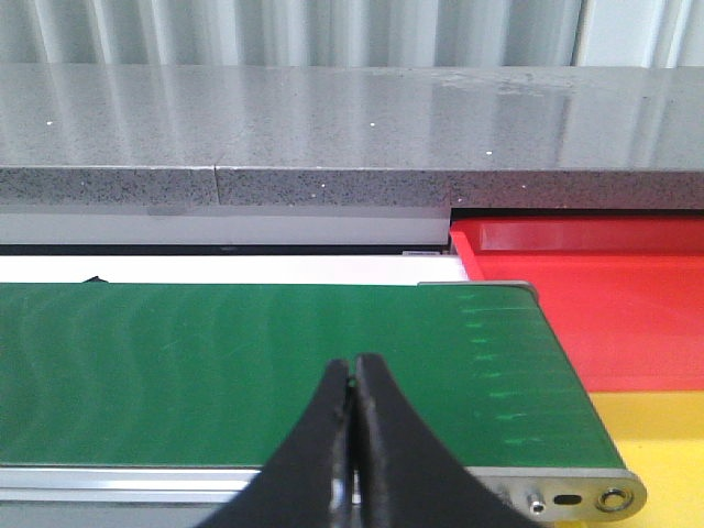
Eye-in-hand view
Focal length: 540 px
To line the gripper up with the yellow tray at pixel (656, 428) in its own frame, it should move 18.2 cm to the right and 14.5 cm down.
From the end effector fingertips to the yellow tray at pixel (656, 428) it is 29.1 cm.
